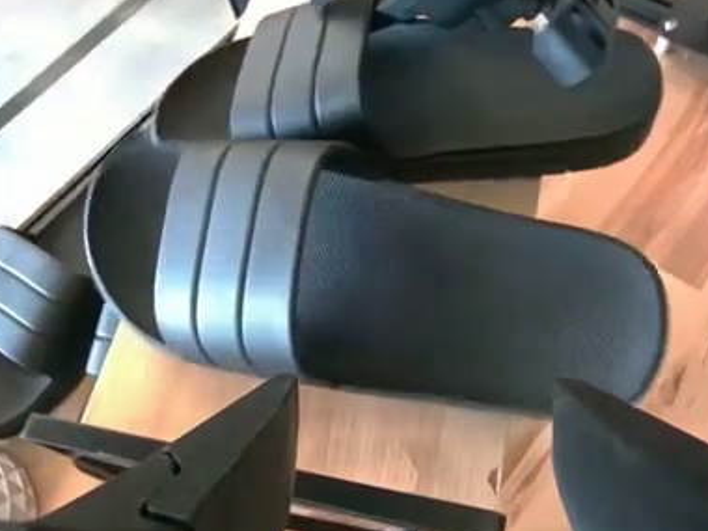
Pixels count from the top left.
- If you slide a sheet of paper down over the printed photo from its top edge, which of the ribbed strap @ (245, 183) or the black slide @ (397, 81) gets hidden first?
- The black slide
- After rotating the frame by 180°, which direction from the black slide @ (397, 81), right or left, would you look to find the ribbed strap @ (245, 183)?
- Right
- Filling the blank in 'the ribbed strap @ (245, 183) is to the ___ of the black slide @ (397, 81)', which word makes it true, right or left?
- Left
